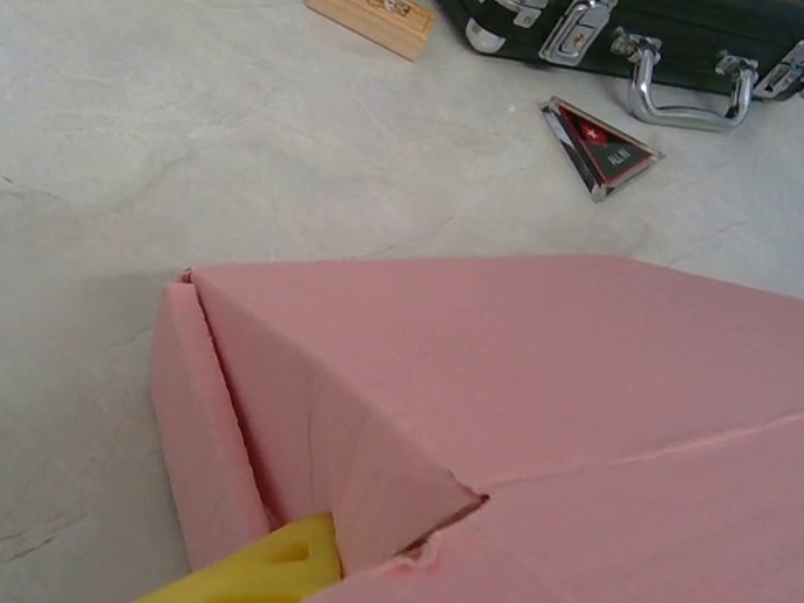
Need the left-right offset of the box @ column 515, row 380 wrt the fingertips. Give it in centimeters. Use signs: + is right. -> 2.7
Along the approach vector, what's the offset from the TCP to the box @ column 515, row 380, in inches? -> 0.7
